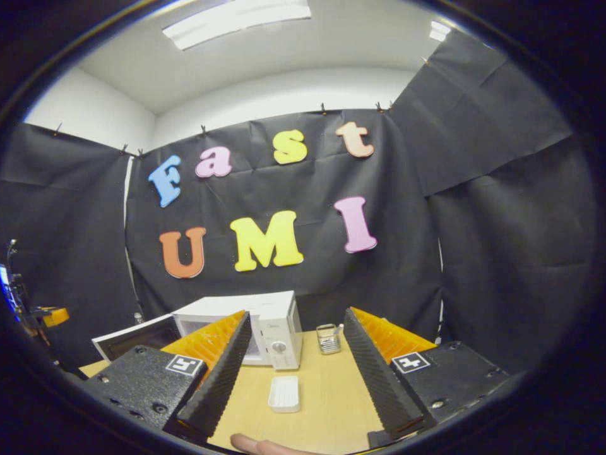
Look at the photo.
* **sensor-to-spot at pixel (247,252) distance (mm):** 1005
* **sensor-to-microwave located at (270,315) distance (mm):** 523
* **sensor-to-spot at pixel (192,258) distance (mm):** 972
